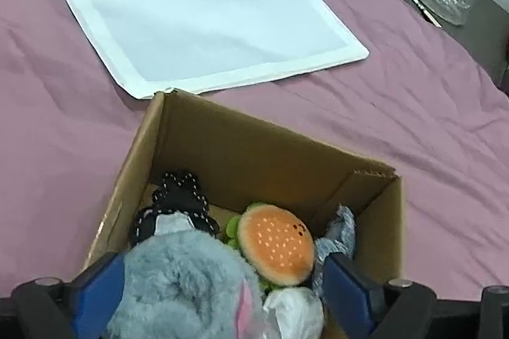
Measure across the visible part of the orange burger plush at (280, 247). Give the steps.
Physical span ≈ 5.7 cm
Endpoints: (244, 211), (308, 275)
Span in the image = √((308 - 244)² + (275 - 211)²) = 91 px
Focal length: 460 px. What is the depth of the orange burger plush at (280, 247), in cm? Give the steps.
Depth = focal length × physical span / span in the image = 460 × 5.7 / 91 = 28.8 cm
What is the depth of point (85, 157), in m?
0.313
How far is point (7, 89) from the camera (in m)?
0.324
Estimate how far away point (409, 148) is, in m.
0.413
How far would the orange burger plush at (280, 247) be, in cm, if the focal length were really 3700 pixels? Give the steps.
Depth = focal length × physical span / span in the image = 3700 × 5.7 / 91 = 231.8 cm
